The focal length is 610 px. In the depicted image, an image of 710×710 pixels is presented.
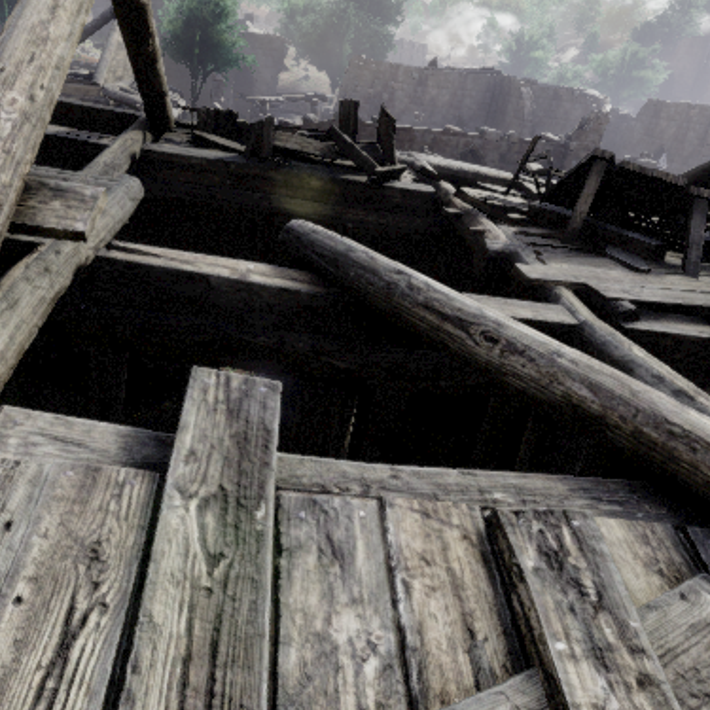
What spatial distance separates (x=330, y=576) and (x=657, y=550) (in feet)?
5.35

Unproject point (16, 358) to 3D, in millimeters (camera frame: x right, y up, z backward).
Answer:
(-2060, -16, -3491)

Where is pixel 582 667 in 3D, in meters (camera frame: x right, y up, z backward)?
(0.81, -1.12, -2.50)

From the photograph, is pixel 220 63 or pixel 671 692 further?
pixel 220 63

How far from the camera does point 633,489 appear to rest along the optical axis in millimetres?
3557

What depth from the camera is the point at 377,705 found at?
2330mm

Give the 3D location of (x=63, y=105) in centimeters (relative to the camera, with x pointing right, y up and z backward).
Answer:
(-512, 439, -966)

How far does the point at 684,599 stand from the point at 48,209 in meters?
3.86

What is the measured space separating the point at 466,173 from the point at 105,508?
9842 mm

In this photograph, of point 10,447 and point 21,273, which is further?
point 21,273

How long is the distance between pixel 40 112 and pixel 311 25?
54.3 m

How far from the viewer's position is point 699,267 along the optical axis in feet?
22.6

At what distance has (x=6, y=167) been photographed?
10.4 feet

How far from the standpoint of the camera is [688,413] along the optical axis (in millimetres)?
3579

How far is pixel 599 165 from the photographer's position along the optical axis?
24.5 feet

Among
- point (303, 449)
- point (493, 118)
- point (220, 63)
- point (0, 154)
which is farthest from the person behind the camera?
point (493, 118)

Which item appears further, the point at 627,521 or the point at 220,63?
the point at 220,63

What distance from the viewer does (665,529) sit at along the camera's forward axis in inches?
131

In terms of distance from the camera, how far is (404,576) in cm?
273

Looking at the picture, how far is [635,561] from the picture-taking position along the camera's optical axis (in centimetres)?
312

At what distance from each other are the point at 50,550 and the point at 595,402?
2.95 meters

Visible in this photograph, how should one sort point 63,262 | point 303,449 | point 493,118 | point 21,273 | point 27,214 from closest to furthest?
point 27,214
point 21,273
point 63,262
point 303,449
point 493,118

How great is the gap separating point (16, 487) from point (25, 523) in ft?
0.62
